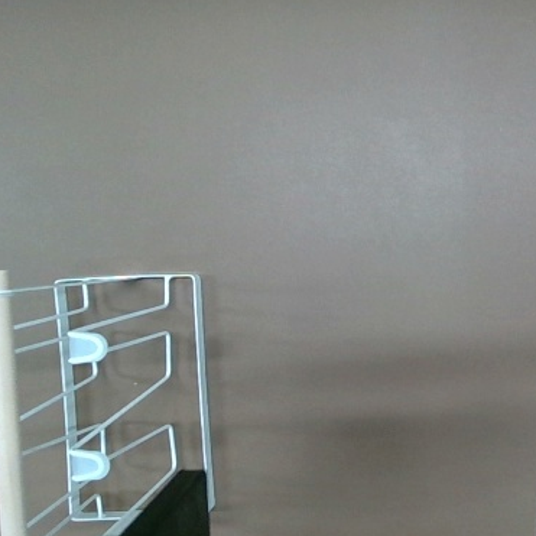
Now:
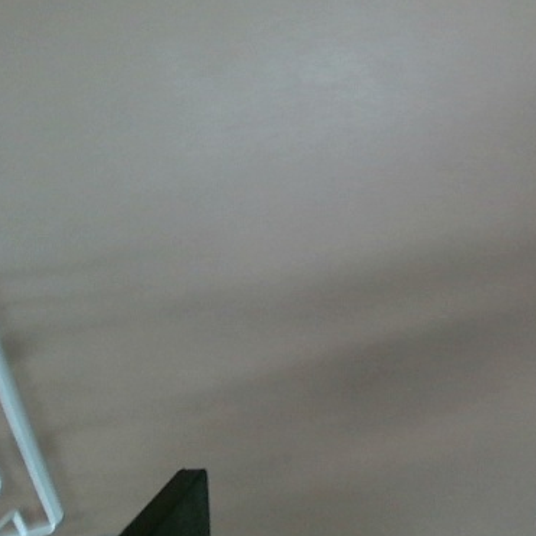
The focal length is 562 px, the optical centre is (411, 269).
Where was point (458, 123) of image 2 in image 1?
out of view
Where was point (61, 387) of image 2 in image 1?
[243, 389]
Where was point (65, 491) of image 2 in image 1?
[222, 482]
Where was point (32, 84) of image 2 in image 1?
[288, 139]
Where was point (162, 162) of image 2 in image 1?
[373, 217]
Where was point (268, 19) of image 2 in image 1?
[484, 118]
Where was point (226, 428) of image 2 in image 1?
[370, 455]
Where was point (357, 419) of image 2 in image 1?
[487, 472]
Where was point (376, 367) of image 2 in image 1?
[514, 428]
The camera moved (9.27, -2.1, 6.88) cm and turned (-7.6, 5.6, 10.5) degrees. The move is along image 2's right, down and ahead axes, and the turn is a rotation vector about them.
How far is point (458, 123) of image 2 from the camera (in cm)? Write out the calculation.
Same point in image 1: out of view, so can't triangulate
Depth ≈ 44.4 cm
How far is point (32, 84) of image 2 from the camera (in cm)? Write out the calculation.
Same point in image 1: (288, 139)
Lens distortion: too large to triangulate
Depth ≈ 40.6 cm
